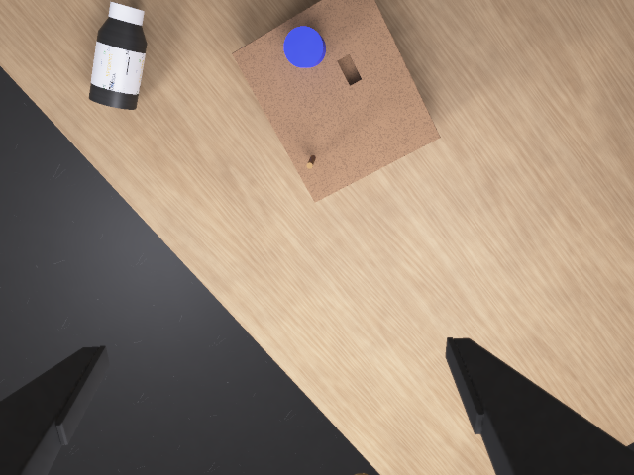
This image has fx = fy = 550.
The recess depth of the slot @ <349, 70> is 0.013 metres.
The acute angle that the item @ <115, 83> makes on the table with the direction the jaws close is 74°.
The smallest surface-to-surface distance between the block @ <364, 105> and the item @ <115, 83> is 0.093 metres.
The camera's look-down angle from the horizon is 72°.
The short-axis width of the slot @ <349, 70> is 0.011 metres.
